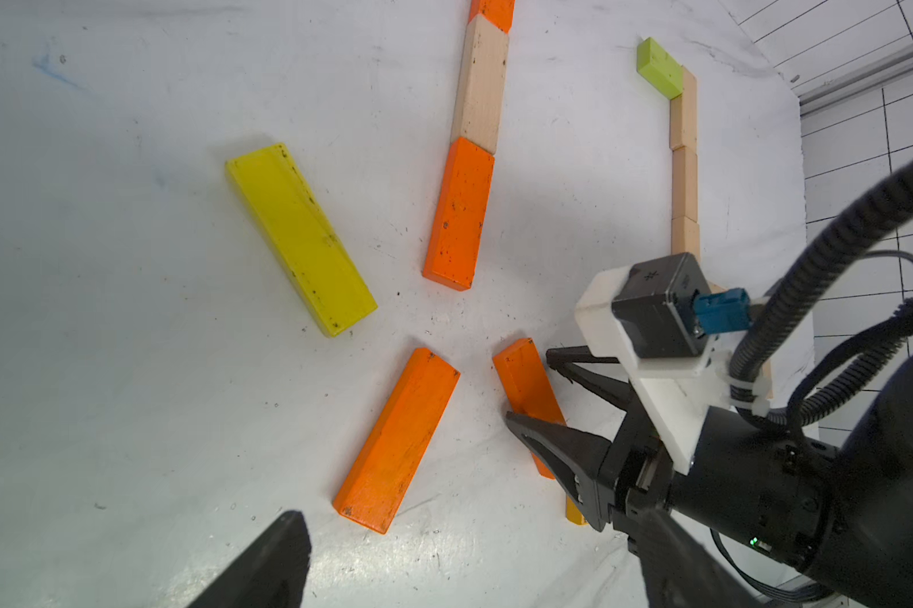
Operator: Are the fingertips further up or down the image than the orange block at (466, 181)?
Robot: down
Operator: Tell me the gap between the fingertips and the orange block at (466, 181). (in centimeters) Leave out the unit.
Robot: 19.6
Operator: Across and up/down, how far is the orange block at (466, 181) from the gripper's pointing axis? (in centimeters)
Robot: right: 0.2, up: 4.4
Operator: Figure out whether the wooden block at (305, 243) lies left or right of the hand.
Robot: left
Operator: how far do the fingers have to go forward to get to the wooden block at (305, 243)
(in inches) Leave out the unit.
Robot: 4.6
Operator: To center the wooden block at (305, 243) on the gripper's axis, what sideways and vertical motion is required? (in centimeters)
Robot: left: 7.6, up: 3.0
